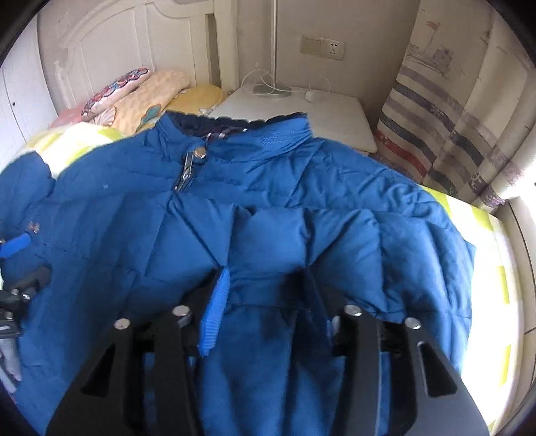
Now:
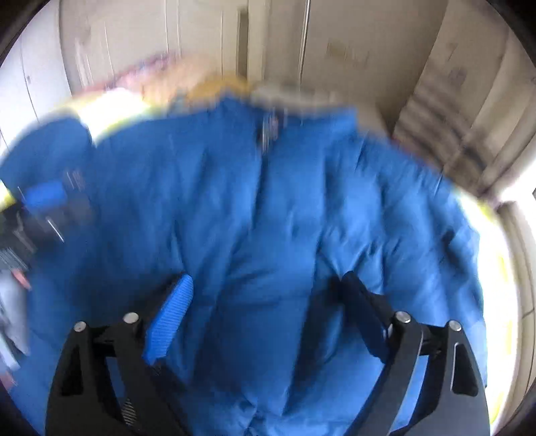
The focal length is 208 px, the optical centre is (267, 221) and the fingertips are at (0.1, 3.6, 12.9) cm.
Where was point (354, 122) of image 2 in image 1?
[304, 129]
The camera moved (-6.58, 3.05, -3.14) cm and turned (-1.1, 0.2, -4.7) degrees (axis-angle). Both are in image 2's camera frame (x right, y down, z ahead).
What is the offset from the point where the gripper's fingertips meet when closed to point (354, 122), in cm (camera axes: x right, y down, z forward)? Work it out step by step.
Match in image 1: (304, 129)
Lens distortion: too large to triangulate
Depth ~ 22.3 cm
Right of the camera ~ 10.9 cm
Down from the camera ~ -12.4 cm
Offset = (right, down, depth) - fingertips = (10.9, -12.4, 22.3) - (0.1, 3.6, 12.9) = (10.8, -16.0, 9.4) cm
Is that point where the fingertips would close? no
